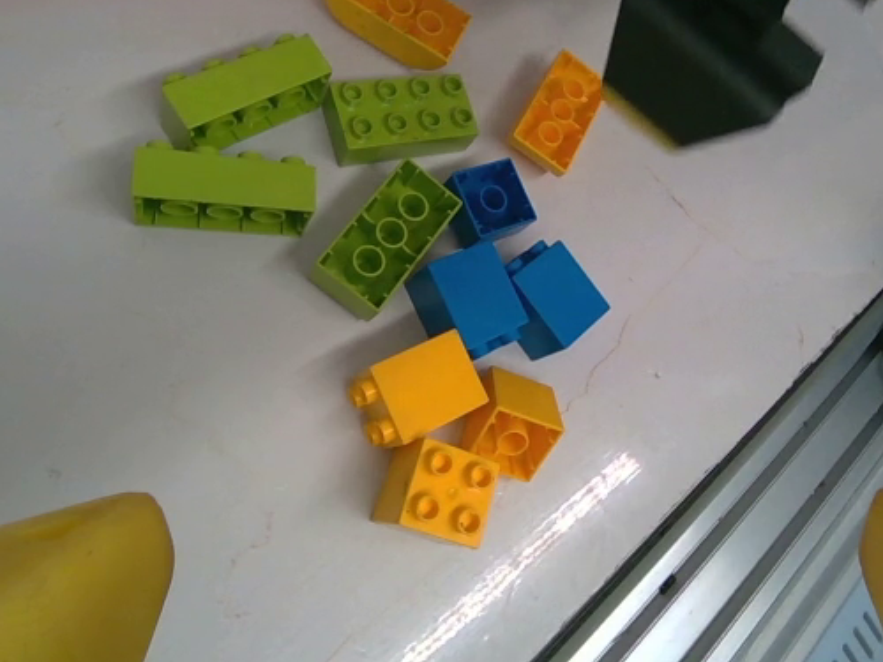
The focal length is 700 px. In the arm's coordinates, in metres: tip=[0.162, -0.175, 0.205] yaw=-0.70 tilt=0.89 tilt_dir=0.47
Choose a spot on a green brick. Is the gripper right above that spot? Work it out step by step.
Green brick: at (202, 189)
Going straight down, the gripper lands at: (294, 528)
Offset right in the image ≈ -0.048 m
Offset up in the image ≈ 0.114 m
Image right, in the arm's axes = (cos(yaw), sin(yaw)) = (cos(-0.70), sin(-0.70)) = (0.765, -0.644)
Image up, in the arm's axes = (-sin(yaw), cos(yaw)) = (0.644, 0.765)
Move = offset right * image right + offset up * image up = -0.048 * (0.765, -0.644) + 0.114 * (0.644, 0.765) = (0.037, 0.118) m
Target = tip + move = (0.162, -0.175) + (0.037, 0.118) = (0.199, -0.057) m
Distance to move = sqrt(0.037^2 + 0.118^2) = 0.124 m
Lined up (within 0.02 m)? 0.124 >= 0.02, so no
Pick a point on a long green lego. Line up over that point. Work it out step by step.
Long green lego: at (378, 251)
Going straight down, the gripper lands at: (294, 528)
Offset right in the image ≈ 0.020 m
Offset up in the image ≈ 0.104 m
Image right, in the arm's axes = (cos(yaw), sin(yaw)) = (cos(-0.70), sin(-0.70)) = (0.765, -0.644)
Image up, in the arm's axes = (-sin(yaw), cos(yaw)) = (0.644, 0.765)
Move = offset right * image right + offset up * image up = 0.020 * (0.765, -0.644) + 0.104 * (0.644, 0.765) = (0.082, 0.067) m
Target = tip + move = (0.162, -0.175) + (0.082, 0.067) = (0.244, -0.108) m
Distance to move = sqrt(0.082^2 + 0.067^2) = 0.106 m
Lined up already (within 0.02 m)? 0.106 >= 0.02, so no
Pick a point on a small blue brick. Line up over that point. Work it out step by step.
Small blue brick: at (463, 292)
Going straight down, the gripper lands at: (294, 528)
Offset right in the image ≈ 0.054 m
Offset up in the image ≈ 0.088 m
Image right, in the arm's axes = (cos(yaw), sin(yaw)) = (cos(-0.70), sin(-0.70)) = (0.765, -0.644)
Image up, in the arm's axes = (-sin(yaw), cos(yaw)) = (0.644, 0.765)
Move = offset right * image right + offset up * image up = 0.054 * (0.765, -0.644) + 0.088 * (0.644, 0.765) = (0.098, 0.033) m
Target = tip + move = (0.162, -0.175) + (0.098, 0.033) = (0.260, -0.142) m
Distance to move = sqrt(0.098^2 + 0.033^2) = 0.103 m
Lined up already (within 0.02 m)? 0.103 >= 0.02, so no
